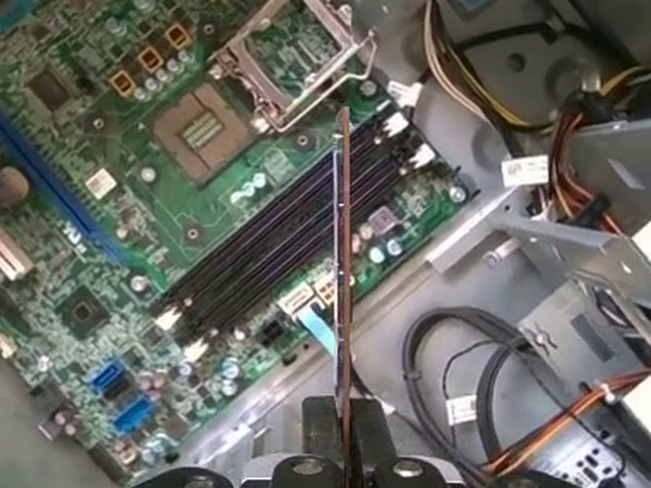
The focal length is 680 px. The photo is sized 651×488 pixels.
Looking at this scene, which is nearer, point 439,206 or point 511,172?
point 511,172

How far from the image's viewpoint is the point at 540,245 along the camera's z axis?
0.33 metres

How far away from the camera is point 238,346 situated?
1.181ft

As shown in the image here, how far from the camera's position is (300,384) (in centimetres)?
37.9

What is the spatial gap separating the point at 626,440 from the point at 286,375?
176mm

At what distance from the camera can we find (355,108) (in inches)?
13.79

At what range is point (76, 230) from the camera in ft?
1.15

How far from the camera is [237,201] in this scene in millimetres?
352

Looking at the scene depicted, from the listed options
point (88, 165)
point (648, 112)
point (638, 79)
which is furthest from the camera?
point (88, 165)

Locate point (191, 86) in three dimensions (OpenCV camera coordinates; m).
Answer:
(-0.070, -0.082, 0.344)

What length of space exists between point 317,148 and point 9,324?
0.617 feet

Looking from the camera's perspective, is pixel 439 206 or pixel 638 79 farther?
pixel 439 206

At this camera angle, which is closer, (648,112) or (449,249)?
(648,112)

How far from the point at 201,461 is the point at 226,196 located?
148mm

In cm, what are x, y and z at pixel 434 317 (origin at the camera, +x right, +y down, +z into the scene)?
(5.9, 4.0, 37.3)

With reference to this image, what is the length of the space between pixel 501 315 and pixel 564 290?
60 millimetres

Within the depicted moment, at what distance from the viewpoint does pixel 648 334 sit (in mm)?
277

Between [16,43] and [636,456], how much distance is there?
0.37 meters

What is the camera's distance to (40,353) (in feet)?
1.17

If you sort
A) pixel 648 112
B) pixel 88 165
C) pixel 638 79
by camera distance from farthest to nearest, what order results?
pixel 88 165
pixel 638 79
pixel 648 112

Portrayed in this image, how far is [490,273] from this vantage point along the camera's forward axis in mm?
376

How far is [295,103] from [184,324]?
125mm

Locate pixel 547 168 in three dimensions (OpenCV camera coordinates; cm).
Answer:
(10.6, -3.6, 32.7)
